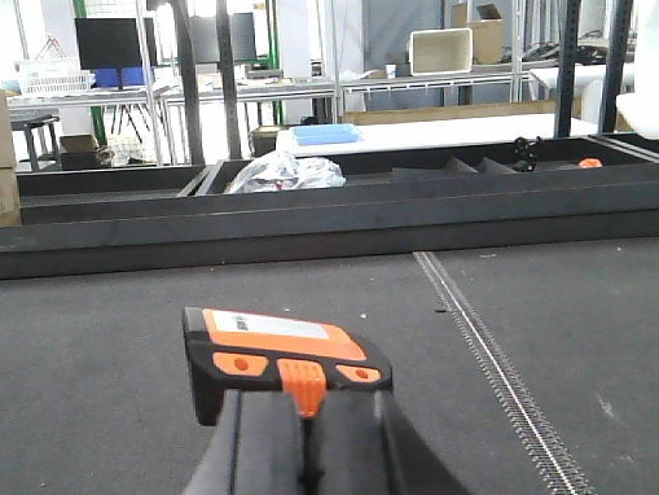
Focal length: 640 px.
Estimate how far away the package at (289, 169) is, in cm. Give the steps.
Actual size ≈ 25.1 cm
Endpoints: (240, 173), (338, 167)
Size in the image = √((338 - 240)² + (173 - 167)²) = 98 px
Distance from the camera = focal length · actual size / size in the image = 640 · 25.1 / 98 = 163.9 cm
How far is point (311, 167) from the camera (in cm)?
163.3
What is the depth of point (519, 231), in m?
0.913
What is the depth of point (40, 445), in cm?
53.1
